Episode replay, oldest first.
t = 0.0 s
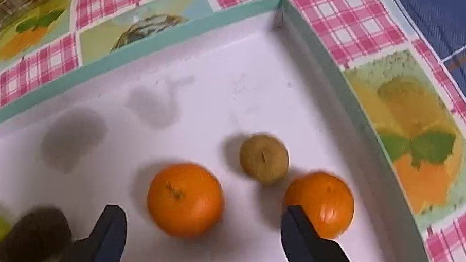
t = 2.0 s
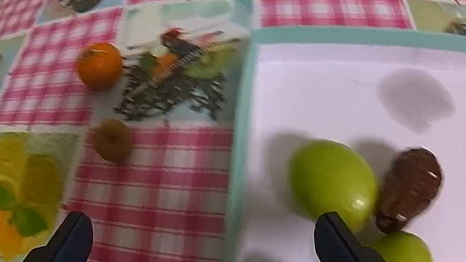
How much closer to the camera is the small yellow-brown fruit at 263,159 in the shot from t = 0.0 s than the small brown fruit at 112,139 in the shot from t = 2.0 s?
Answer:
34mm.
